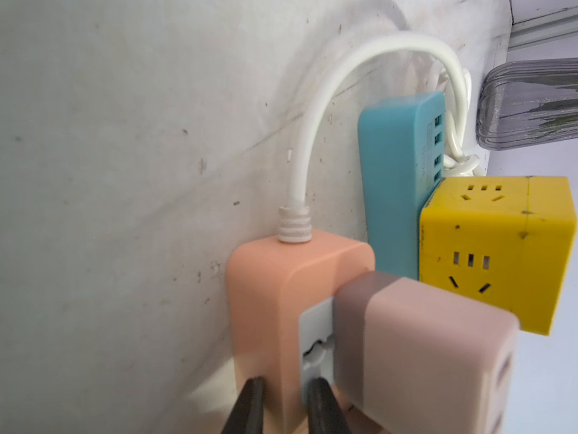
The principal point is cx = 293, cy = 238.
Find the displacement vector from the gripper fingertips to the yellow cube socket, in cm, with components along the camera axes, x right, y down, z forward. (9.9, -5.6, 3.5)
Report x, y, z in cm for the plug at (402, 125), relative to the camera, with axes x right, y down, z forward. (5.7, -5.3, 13.8)
